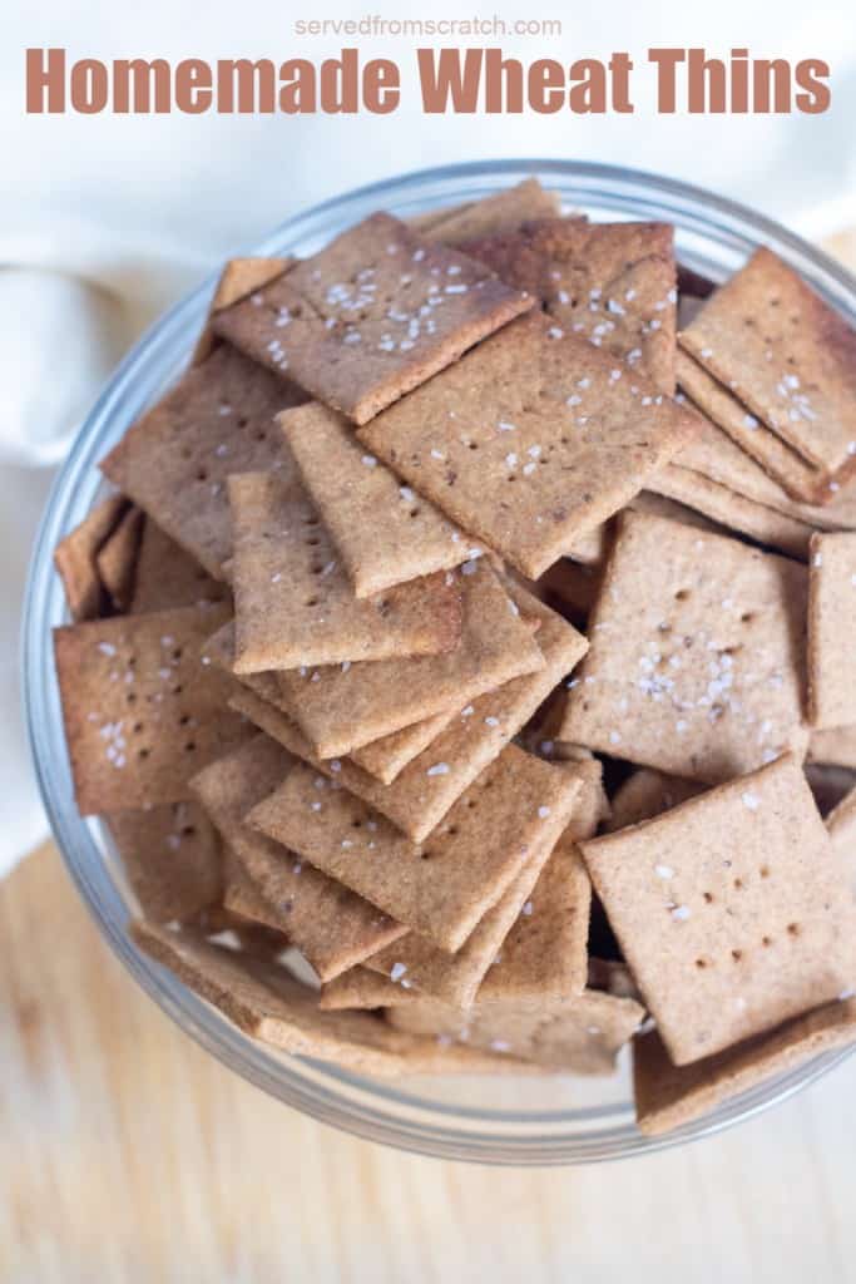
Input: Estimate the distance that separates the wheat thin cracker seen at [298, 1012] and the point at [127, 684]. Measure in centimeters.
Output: 5.1 cm
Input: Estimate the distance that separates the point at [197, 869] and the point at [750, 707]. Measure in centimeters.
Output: 8.1 cm
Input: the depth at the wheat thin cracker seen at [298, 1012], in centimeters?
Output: 26.5 cm
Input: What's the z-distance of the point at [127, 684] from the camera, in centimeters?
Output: 27.2 cm
